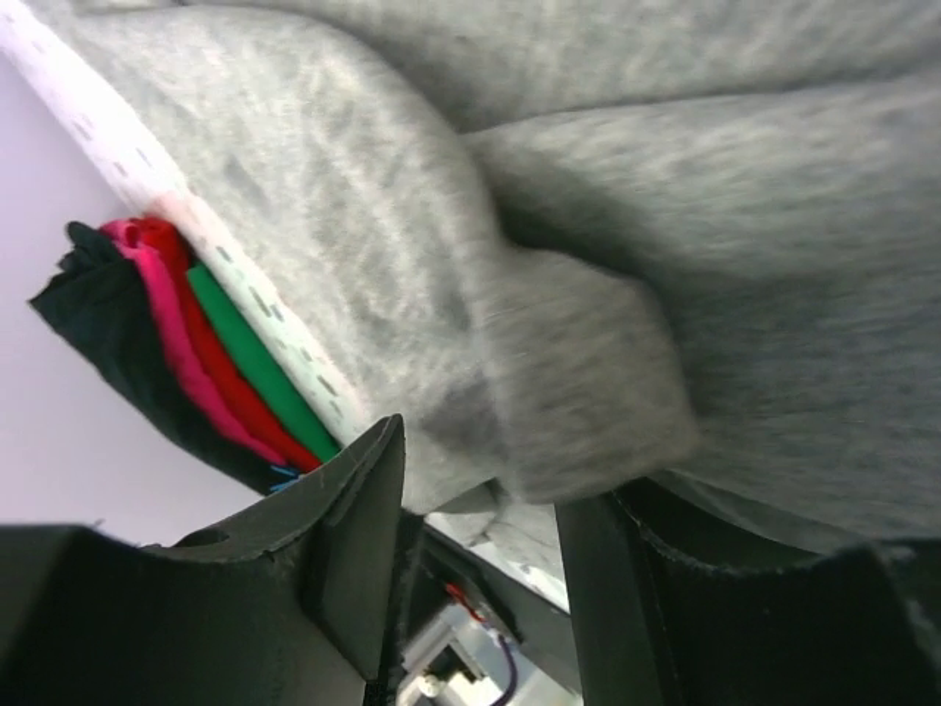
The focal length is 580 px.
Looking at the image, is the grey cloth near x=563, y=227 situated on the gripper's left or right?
Right.
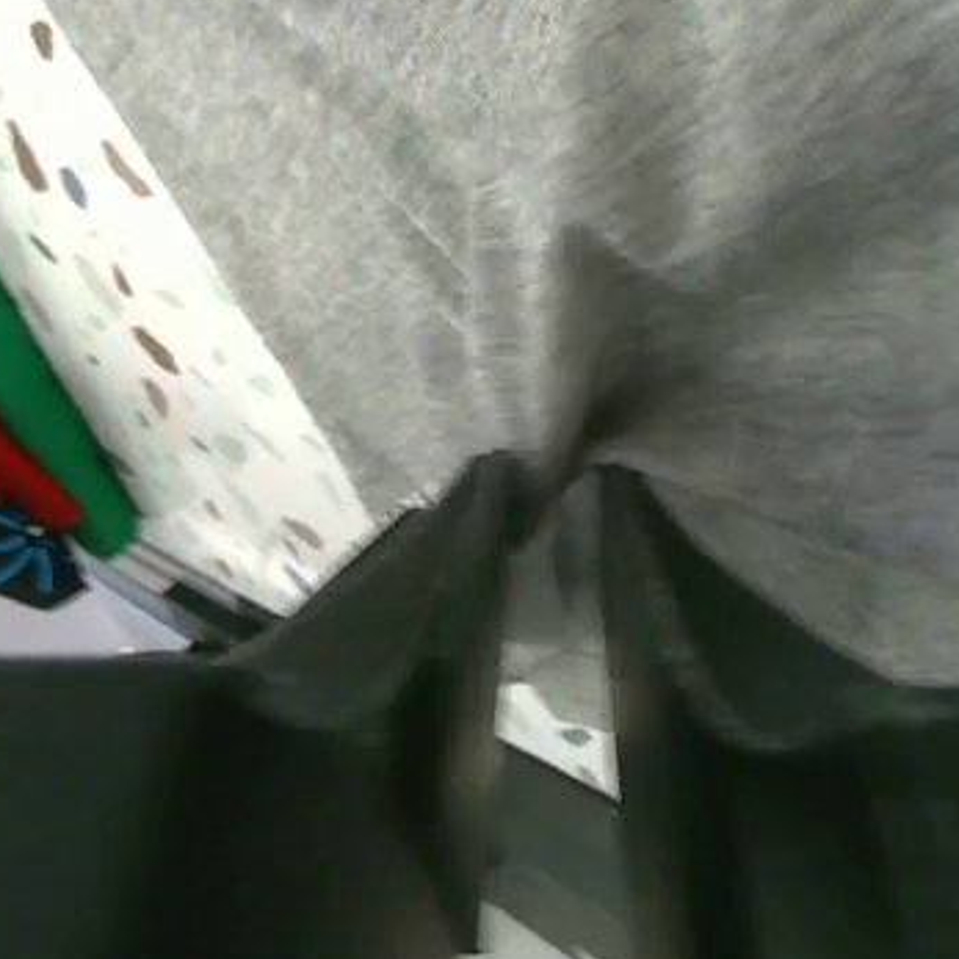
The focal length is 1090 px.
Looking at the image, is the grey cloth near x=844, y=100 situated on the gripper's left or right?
Right.
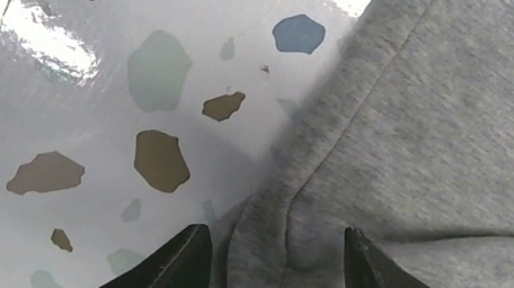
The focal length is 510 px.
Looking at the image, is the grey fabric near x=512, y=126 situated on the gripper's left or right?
Right.
